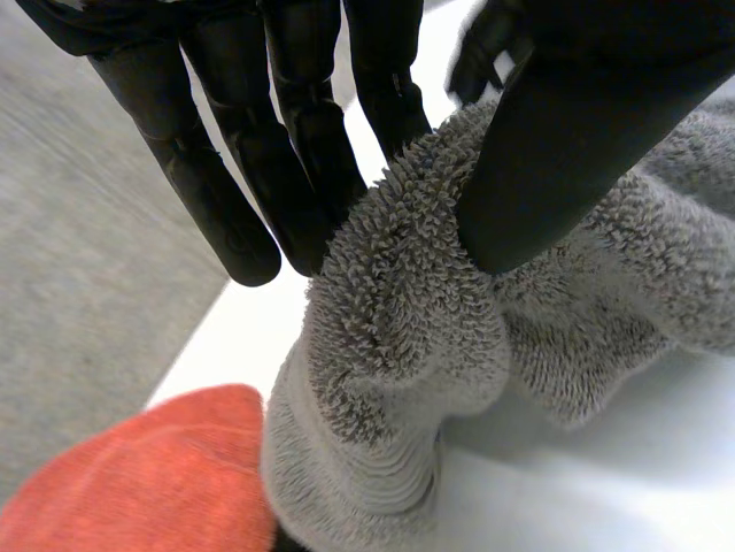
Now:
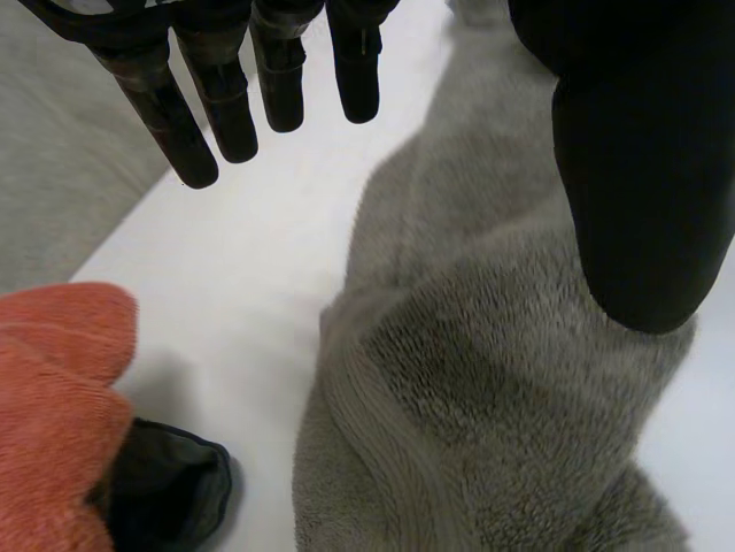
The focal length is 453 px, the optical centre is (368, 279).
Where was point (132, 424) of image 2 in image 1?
hidden
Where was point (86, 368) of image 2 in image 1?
[243, 459]
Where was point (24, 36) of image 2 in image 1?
[134, 167]
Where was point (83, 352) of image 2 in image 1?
[237, 446]
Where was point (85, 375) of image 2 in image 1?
[244, 465]
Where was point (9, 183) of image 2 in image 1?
[127, 286]
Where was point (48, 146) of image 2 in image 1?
[154, 251]
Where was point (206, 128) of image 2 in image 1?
hidden
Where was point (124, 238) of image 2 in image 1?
[218, 320]
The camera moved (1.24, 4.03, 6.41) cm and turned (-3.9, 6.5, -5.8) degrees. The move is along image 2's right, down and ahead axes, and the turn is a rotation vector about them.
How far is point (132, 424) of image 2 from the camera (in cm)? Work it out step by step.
Match in image 1: hidden, so can't triangulate
Depth ≈ 24.8 cm
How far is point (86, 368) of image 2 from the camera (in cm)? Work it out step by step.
Match in image 1: (243, 459)
Lens distortion: small
With the camera's turn undone = (243, 459) rotated by (3.9, -6.5, 5.8) degrees = (173, 414)
Shift in x = 173 - 86 = 87 px
Pixels from centre = 173 - 368 = -195 px
Depth = (focal length × move right - pixels from centre × move ahead) / shift = (453 × 1.24 - (-195) × 6.41) / 87 = (561.72 - (-1249.95)) / 87 = 1811.67 / 87 = 20.8 cm
